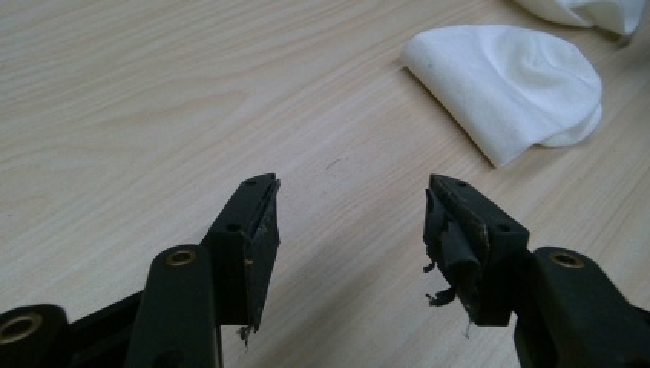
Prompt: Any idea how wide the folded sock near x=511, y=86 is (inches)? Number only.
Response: 3.4

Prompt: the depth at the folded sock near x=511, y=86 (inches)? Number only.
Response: 6.8

